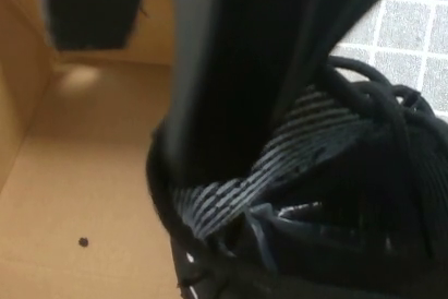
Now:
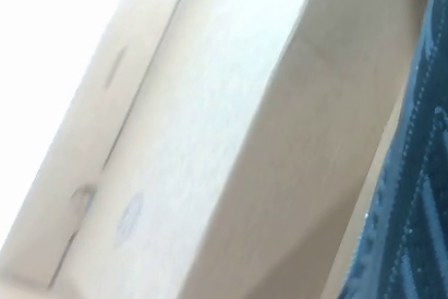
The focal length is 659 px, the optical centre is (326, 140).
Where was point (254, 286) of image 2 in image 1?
out of view
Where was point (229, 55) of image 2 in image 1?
out of view
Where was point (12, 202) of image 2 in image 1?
out of view
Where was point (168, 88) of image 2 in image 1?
out of view
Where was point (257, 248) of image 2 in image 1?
out of view
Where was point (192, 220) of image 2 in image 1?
out of view
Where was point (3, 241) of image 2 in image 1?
out of view
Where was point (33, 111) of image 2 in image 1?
out of view
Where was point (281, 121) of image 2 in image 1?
out of view
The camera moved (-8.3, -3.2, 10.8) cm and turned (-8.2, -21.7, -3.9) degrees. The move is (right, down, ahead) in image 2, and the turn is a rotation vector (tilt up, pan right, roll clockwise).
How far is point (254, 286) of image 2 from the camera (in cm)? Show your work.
Match in image 1: out of view, so can't triangulate
Estimated depth ~ 34.5 cm
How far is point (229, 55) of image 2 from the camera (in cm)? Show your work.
Match in image 1: out of view, so can't triangulate
Estimated depth ~ 37.8 cm
